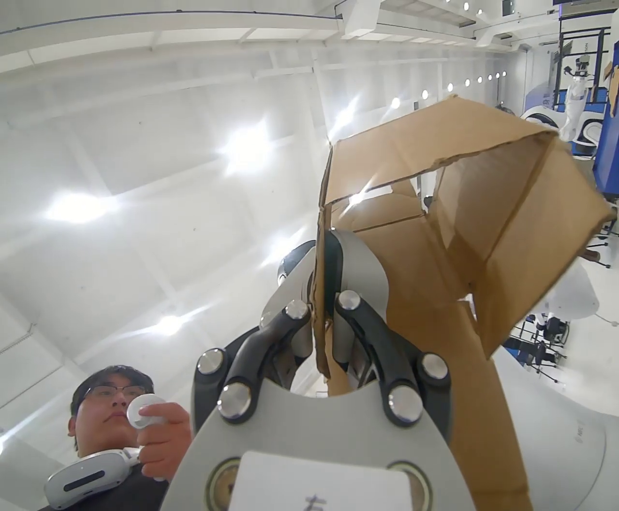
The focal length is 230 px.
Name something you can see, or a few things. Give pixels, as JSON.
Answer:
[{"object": "carton", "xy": [483, 203]}]

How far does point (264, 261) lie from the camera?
417.2cm

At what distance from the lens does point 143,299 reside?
333.9 centimetres

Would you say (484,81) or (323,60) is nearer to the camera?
(323,60)

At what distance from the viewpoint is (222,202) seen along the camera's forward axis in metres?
3.686

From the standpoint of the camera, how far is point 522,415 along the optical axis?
0.366 meters

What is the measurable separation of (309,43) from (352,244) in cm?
518.0

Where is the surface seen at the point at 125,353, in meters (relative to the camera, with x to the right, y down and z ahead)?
(-2.992, 1.715, 3.289)

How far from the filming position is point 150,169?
10.255 ft

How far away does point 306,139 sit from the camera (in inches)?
165.40

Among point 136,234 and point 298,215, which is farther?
point 298,215

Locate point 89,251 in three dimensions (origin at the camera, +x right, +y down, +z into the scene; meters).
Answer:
(-3.180, 0.119, 2.917)

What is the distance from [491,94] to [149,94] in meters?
8.770

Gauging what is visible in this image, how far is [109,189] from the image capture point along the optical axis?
9.585 ft

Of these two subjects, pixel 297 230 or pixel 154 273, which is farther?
pixel 297 230

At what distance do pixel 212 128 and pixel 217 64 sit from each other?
95.0 cm

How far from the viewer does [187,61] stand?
310.1 centimetres

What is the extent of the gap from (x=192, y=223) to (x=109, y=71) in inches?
87.51
